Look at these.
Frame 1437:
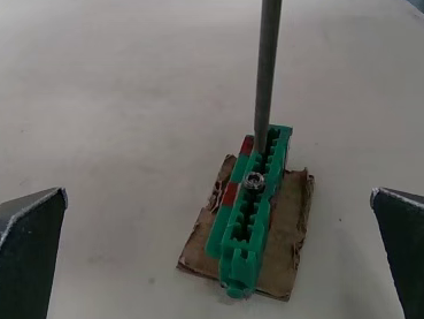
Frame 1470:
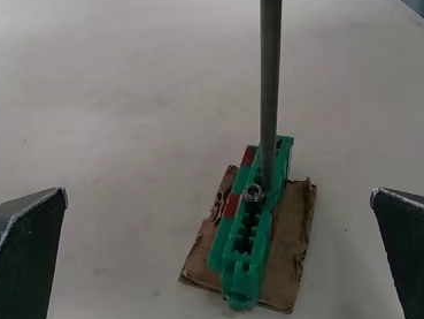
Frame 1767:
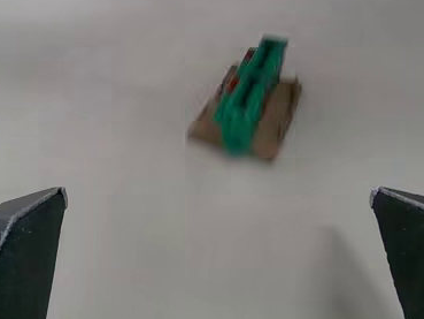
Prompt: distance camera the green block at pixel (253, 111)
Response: 137 mm

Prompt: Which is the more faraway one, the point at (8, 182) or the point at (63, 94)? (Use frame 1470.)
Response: the point at (63, 94)

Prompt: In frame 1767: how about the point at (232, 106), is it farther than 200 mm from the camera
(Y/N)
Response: N

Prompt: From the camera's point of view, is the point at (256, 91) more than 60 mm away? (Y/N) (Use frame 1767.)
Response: Y

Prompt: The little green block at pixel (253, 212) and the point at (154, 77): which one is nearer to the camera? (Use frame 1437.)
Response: the little green block at pixel (253, 212)

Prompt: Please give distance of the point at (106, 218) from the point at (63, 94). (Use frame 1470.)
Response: 66 mm

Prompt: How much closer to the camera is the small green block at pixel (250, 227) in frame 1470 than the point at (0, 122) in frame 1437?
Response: 49 mm

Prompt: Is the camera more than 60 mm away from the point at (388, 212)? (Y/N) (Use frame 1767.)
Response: Y

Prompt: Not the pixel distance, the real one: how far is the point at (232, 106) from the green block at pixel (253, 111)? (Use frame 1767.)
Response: 6 mm

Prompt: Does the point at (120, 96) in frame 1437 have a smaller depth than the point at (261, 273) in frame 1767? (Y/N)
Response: N

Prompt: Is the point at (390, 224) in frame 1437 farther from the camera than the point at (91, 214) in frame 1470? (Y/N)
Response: N

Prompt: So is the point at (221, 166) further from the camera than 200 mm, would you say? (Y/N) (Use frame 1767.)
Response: N

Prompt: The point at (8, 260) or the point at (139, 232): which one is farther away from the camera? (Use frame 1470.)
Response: the point at (139, 232)

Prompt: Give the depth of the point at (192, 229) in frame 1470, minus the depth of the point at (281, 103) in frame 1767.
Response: -29 mm

